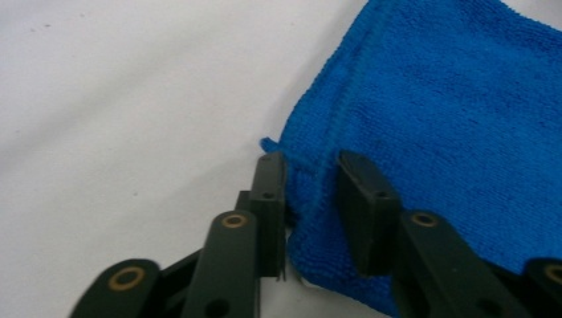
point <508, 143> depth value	10.8 centimetres
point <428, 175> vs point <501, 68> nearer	Point <428, 175>
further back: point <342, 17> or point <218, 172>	Point <342, 17>
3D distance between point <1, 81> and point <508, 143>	20.3 centimetres
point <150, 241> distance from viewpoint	10.2 centimetres
